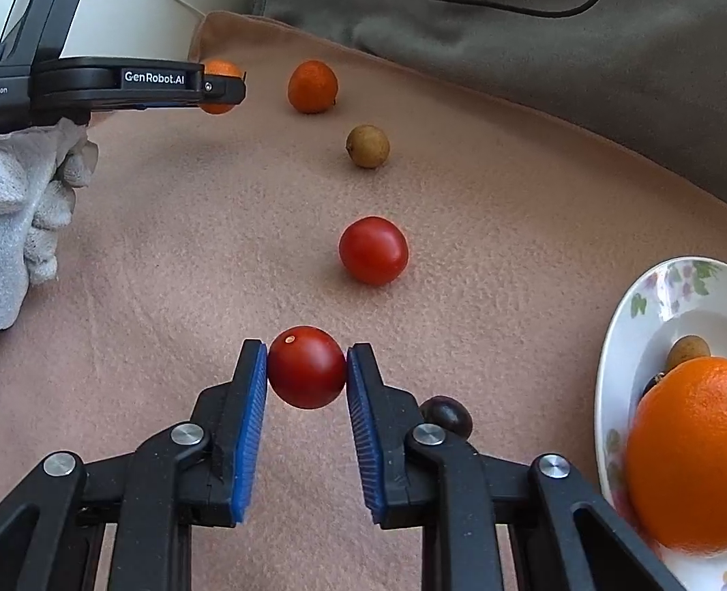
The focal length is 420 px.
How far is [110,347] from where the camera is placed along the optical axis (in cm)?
17.8

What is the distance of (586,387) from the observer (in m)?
0.173

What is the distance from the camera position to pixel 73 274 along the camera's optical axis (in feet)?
0.661

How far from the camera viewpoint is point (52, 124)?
0.140 m

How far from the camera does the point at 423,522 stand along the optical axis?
7.3 centimetres

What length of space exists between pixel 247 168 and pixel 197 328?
121 mm

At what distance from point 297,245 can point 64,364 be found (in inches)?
5.46

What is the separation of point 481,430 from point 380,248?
0.093 meters

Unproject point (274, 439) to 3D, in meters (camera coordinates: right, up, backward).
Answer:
(-0.034, -0.058, -0.158)

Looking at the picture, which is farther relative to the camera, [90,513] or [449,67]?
[449,67]

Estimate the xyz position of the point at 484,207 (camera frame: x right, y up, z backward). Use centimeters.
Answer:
(7.2, 5.0, -23.8)

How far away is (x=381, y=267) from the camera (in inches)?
7.62

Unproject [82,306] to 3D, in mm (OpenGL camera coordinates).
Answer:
(-149, -10, -189)

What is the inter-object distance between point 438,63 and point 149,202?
0.238 metres

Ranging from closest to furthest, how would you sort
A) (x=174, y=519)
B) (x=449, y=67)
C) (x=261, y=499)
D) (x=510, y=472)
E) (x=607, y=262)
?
(x=174, y=519), (x=510, y=472), (x=261, y=499), (x=607, y=262), (x=449, y=67)

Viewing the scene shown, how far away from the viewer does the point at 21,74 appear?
11.0 cm

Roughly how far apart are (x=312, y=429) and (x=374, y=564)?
0.197 ft

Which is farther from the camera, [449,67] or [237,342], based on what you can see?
[449,67]

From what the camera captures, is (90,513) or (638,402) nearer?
(90,513)

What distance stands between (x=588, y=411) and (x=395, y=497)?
0.444 ft

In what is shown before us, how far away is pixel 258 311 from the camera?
0.643 ft

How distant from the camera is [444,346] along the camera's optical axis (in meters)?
0.187

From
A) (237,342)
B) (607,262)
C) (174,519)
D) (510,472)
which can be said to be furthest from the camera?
(607,262)
